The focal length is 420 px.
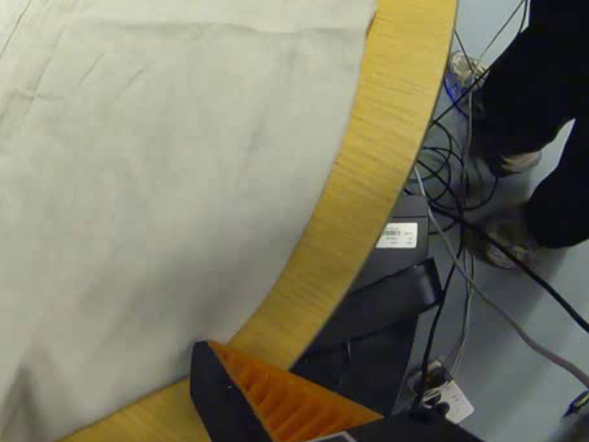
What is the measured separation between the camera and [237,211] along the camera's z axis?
16.5 cm

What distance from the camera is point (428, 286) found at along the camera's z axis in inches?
17.69

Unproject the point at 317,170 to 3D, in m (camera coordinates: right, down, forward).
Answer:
(0.010, -0.021, 0.163)

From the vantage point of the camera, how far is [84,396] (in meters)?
0.157

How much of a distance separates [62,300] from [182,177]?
8.9cm

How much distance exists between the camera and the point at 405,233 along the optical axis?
1.639 feet

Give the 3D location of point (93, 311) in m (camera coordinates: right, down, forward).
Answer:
(-0.087, 0.049, 0.167)

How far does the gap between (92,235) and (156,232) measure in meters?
0.035

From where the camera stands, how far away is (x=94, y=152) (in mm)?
185

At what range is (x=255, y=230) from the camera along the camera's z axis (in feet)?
0.535

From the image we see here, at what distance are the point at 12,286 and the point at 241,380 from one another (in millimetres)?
143

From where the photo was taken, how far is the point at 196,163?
173mm

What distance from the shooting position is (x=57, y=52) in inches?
7.96

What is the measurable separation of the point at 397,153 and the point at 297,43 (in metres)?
0.072

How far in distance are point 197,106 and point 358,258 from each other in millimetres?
103

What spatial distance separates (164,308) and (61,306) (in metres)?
0.056

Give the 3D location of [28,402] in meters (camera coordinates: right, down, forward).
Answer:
(-0.118, 0.112, 0.160)

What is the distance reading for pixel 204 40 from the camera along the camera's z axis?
0.600 ft
